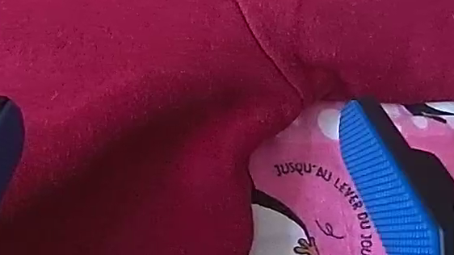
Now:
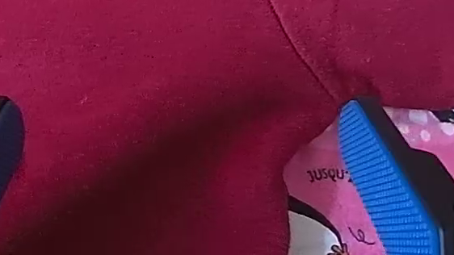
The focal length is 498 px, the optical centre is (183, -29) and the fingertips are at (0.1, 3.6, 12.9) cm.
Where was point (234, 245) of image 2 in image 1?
[198, 237]
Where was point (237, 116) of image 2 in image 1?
[202, 110]
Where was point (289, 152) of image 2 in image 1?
[253, 146]
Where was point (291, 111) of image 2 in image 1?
[256, 105]
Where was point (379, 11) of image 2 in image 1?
[345, 4]
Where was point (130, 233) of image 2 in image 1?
[96, 225]
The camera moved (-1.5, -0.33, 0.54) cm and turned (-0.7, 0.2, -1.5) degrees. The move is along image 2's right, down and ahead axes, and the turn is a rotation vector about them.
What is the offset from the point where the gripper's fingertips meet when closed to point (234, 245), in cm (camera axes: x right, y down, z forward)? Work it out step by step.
Same point in image 1: (198, 237)
Lens distortion: too large to triangulate
Depth by eye ≈ 14.9 cm
Right of the camera ≈ 1.7 cm
Down from the camera ≈ 9.3 cm
Offset = (right, down, depth) - fingertips = (1.7, 9.3, 14.9) - (0.1, 3.6, 12.9) = (1.6, 5.7, 2.0) cm
Is that point where the fingertips would close? no
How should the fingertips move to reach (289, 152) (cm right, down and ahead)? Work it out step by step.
Same point in image 1: (253, 146)
Lens distortion: too large to triangulate
Depth by eye ≈ 17.2 cm
Right of the camera ≈ 3.9 cm
Down from the camera ≈ 6.7 cm
Offset = (right, down, depth) - fingertips = (3.9, 6.7, 17.2) - (0.1, 3.6, 12.9) = (3.8, 3.1, 4.3) cm
Is that point where the fingertips would close? no
